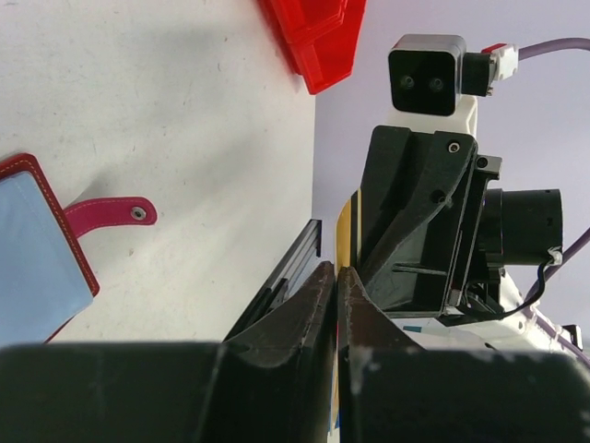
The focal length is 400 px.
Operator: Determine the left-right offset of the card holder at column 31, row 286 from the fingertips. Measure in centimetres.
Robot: left 17.2
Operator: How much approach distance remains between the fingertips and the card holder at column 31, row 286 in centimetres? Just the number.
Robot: 2.9
